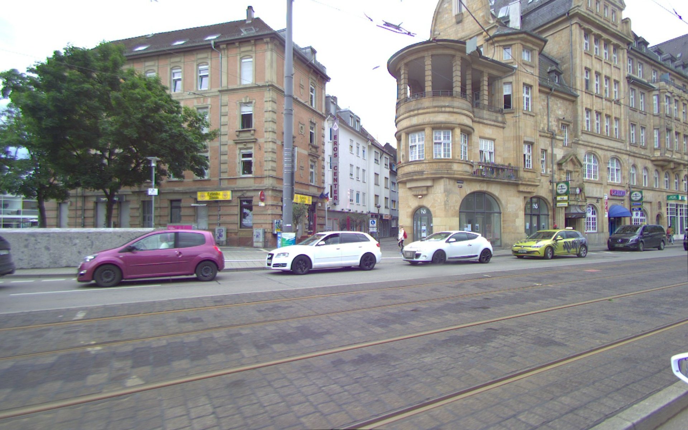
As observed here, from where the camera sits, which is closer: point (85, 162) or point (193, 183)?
point (85, 162)

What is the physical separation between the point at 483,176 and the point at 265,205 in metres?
15.7

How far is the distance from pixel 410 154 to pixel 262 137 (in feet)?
37.2

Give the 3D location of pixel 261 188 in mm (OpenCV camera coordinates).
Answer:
(-6531, -2143, 26874)

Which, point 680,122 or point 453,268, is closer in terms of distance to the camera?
point 453,268

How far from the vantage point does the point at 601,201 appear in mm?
31987

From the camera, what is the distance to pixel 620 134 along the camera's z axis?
112 feet

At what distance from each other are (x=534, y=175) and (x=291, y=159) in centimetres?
1915

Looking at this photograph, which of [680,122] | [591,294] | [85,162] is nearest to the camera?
[591,294]

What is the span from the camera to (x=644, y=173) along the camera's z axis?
3701 cm

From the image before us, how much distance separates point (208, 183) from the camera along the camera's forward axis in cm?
2828

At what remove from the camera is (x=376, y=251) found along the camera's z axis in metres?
13.2

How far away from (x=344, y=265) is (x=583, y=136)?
28.1 meters

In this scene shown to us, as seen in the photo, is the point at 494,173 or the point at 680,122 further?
the point at 680,122

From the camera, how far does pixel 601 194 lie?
3222 centimetres

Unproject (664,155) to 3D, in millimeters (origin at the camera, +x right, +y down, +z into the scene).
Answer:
(33345, -6227, 37026)

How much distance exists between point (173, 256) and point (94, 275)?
184cm

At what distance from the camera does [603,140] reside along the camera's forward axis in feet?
107

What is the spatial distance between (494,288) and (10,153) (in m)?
35.6

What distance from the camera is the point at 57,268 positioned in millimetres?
11604

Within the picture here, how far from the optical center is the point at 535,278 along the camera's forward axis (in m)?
9.21

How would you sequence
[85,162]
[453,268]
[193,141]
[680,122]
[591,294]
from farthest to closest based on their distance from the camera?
[680,122] → [85,162] → [193,141] → [453,268] → [591,294]

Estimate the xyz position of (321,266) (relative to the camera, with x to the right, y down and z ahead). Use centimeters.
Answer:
(-94, 176, 1312)
